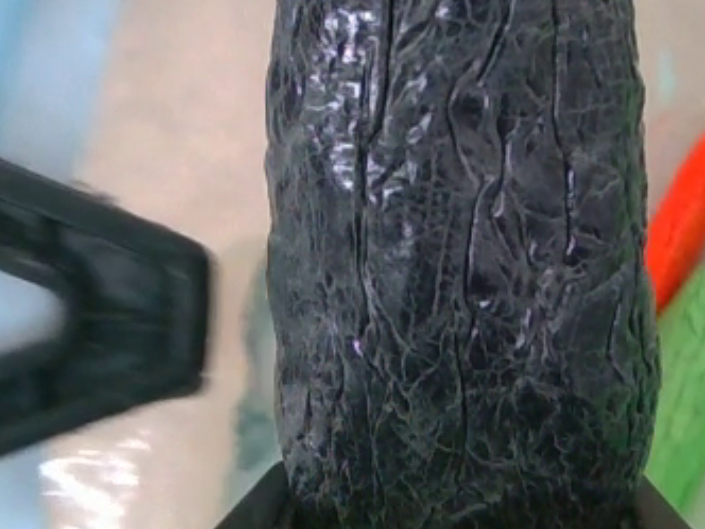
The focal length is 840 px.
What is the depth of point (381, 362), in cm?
7.9
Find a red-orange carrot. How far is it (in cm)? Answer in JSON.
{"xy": [686, 215], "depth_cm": 32.6}
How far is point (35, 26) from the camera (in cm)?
57.4
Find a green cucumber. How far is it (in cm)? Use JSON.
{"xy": [701, 370], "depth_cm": 31.1}
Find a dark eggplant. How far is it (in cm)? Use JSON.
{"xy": [453, 253], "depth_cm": 7.7}
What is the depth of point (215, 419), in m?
0.39
